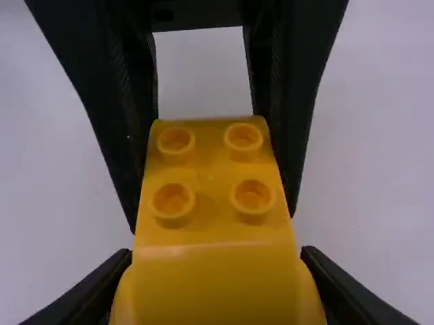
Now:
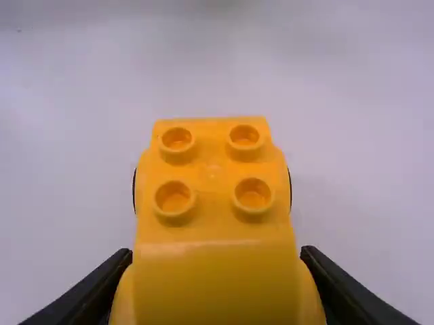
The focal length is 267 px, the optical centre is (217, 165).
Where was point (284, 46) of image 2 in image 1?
[343, 44]
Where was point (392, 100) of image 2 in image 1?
out of view
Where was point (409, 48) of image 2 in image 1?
out of view
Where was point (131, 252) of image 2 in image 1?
on the gripper
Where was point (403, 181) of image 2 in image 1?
out of view
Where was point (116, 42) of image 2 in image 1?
hidden
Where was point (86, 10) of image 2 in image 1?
out of view
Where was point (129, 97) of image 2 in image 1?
[181, 81]
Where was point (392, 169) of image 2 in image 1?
out of view
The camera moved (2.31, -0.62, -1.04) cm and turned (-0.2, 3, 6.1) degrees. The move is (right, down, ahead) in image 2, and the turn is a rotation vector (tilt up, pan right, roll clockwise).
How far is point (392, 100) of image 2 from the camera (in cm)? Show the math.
Same point in image 1: out of view, so can't triangulate
Depth ≈ 18.9 cm
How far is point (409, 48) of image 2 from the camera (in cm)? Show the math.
Same point in image 1: out of view, so can't triangulate
Depth ≈ 23.4 cm
